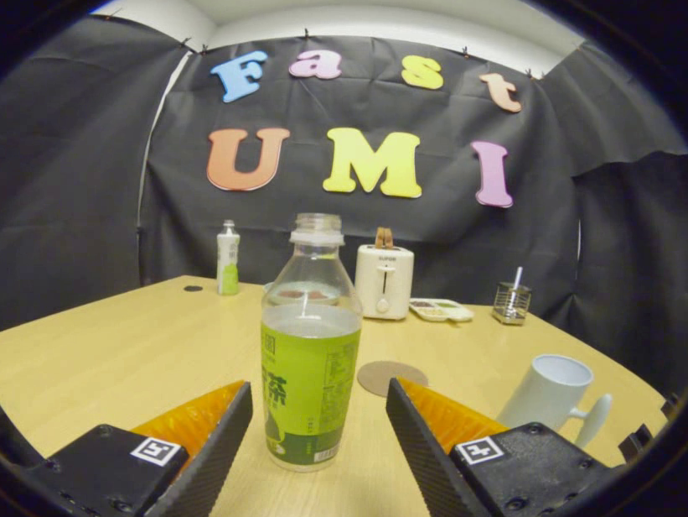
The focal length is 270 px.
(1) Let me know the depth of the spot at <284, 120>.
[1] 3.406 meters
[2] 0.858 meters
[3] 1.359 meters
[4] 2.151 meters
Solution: [2]
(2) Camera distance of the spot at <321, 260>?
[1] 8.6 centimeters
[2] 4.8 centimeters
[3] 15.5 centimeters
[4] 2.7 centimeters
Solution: [3]
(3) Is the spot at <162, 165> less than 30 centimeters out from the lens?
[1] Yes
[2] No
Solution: [2]
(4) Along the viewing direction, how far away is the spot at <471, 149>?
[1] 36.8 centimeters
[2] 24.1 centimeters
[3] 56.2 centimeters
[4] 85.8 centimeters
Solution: [4]
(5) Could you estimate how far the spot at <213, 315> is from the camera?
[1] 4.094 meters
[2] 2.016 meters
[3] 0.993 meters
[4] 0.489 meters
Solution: [4]
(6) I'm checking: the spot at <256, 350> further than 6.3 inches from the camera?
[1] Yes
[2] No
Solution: [1]
